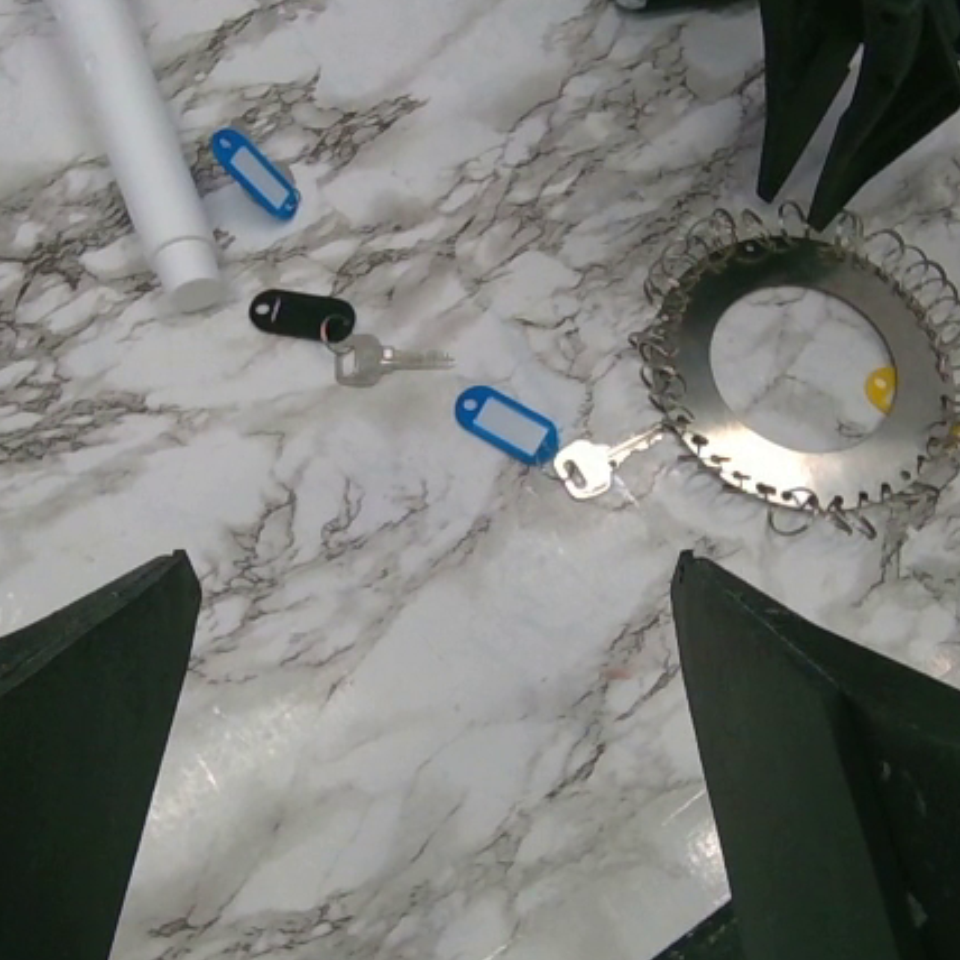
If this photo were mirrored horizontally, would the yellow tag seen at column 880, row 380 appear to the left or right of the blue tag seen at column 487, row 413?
left

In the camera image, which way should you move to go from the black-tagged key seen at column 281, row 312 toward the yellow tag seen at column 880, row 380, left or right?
right

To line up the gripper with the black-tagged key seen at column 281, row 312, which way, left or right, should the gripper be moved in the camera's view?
left

